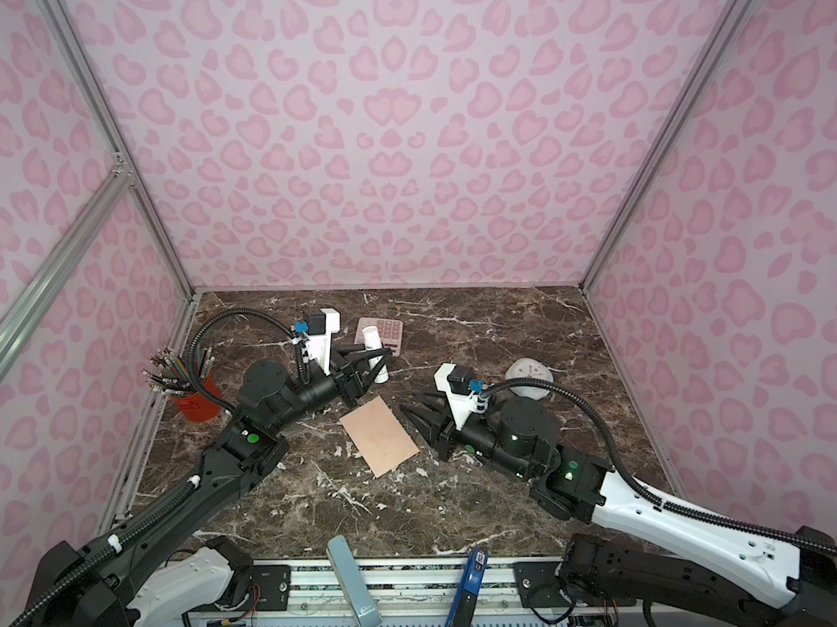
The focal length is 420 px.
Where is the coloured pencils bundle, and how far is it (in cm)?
(167, 373), 86.0 cm
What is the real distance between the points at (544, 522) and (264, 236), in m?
0.94
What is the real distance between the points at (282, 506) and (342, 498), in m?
0.12
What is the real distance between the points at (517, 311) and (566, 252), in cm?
21.9
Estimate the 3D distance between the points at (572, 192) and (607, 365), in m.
0.44
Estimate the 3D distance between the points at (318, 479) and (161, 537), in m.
0.45
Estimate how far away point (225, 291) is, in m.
1.23
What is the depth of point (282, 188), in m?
1.02
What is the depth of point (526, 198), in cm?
105.4
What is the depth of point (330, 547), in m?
0.74
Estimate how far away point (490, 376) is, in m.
1.04
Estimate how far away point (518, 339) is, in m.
1.11
